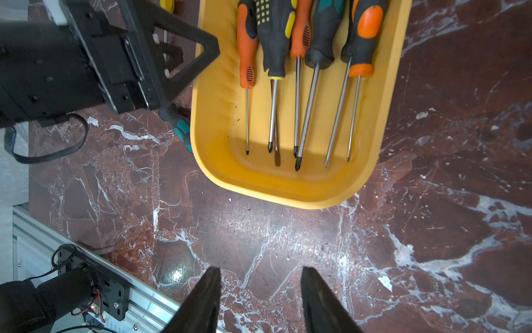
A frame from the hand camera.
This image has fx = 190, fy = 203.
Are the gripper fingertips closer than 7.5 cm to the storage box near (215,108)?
Nope
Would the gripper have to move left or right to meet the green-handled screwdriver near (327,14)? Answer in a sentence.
It's right for the green-handled screwdriver near (327,14).
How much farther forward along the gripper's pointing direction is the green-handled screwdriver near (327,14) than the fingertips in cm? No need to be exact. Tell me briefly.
15 cm ahead.
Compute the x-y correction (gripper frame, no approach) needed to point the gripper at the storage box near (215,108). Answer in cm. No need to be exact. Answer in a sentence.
The gripper should go 5 cm left and 5 cm up.
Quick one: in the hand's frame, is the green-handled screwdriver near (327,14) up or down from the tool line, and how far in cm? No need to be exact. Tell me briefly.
Just 13 cm up.
